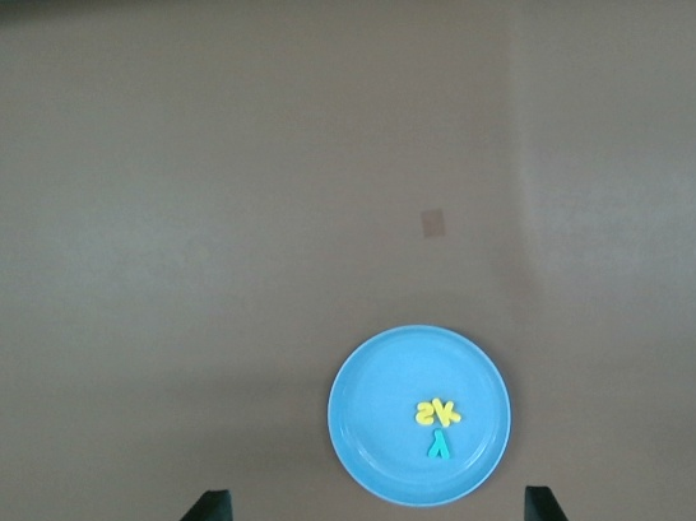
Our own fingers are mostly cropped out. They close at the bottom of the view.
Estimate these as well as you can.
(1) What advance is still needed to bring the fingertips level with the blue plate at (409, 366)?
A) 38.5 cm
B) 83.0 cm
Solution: A
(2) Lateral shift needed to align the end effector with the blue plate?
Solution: right by 0.7 cm
